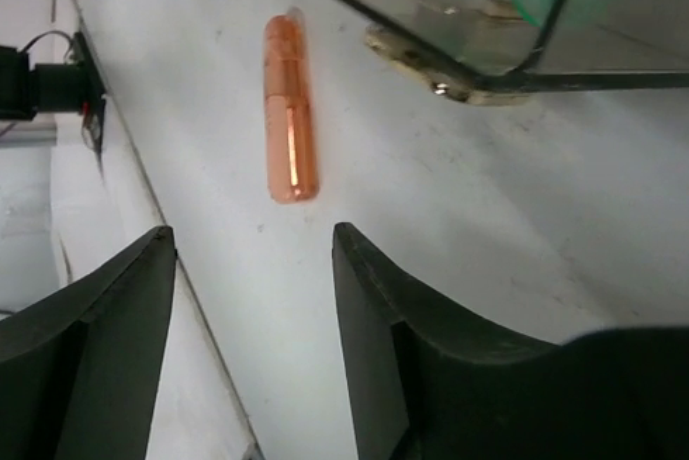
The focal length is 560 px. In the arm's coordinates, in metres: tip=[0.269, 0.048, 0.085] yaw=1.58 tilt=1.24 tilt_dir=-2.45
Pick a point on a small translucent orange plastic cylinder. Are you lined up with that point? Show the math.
Small translucent orange plastic cylinder: pixel (293, 182)
Where the gripper would land if it went straight down: (439, 217)
Error right in the picture ≈ -0.078 m
Error up in the picture ≈ 0.007 m
Picture right, in the arm's axes = (cos(yaw), sin(yaw)) = (cos(1.58), sin(1.58)) = (-0.009, 1.000)
Picture up, in the arm's axes = (-sin(yaw), cos(yaw)) = (-1.000, -0.009)
Move = error right * picture right + error up * picture up = -0.078 * (-0.009, 1.000) + 0.007 * (-1.000, -0.009) = (-0.006, -0.078) m
New position = tip + move = (0.269, 0.048) + (-0.006, -0.078) = (0.263, -0.030) m
Length of the move = sqrt((-0.006)^2 + (-0.078)^2) = 0.078 m
Lined up (within 0.02 m)? 0.078 >= 0.02, so no
